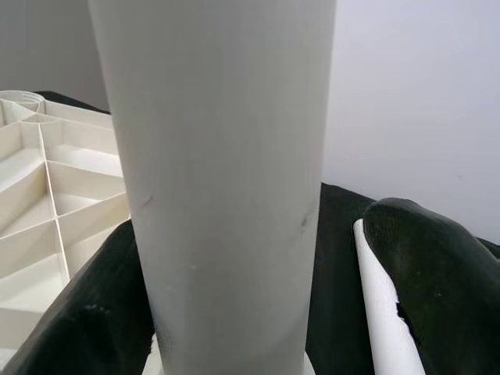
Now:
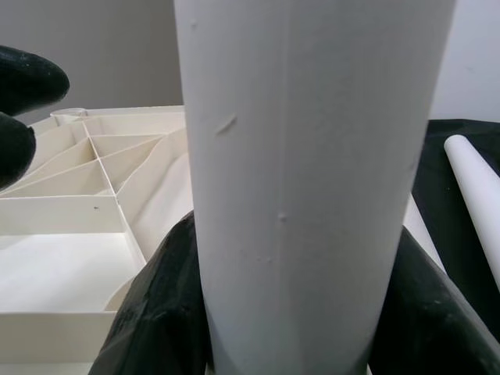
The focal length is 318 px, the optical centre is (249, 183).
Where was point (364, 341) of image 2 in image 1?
out of view
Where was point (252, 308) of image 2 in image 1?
out of view
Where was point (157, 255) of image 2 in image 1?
on the gripper
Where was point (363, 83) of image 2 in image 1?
out of view
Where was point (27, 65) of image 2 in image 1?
out of view
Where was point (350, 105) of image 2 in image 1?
out of view
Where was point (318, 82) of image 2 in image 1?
out of view
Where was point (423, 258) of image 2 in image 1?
on the gripper
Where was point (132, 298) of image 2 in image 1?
on the gripper
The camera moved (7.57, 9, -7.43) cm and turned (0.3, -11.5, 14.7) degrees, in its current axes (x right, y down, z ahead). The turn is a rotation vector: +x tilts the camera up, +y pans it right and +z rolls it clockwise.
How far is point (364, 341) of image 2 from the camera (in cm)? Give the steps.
Match in image 1: out of view, so can't triangulate
Depth ≈ 6.0 cm
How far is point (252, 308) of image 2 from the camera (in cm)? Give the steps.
Match in image 1: out of view, so can't triangulate
Depth ≈ 5.5 cm
